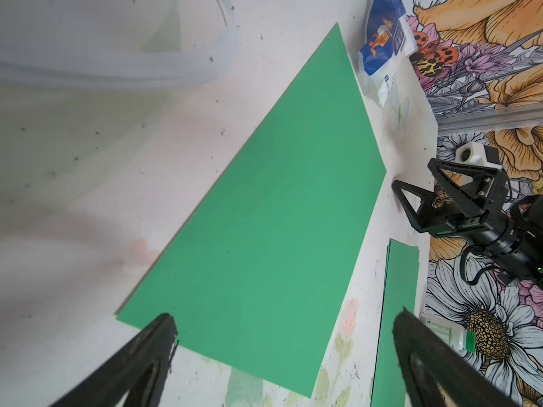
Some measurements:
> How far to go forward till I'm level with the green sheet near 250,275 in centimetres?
6.2 centimeters
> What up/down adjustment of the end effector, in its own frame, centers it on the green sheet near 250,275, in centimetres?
3.4 centimeters down
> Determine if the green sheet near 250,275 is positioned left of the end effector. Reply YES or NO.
YES
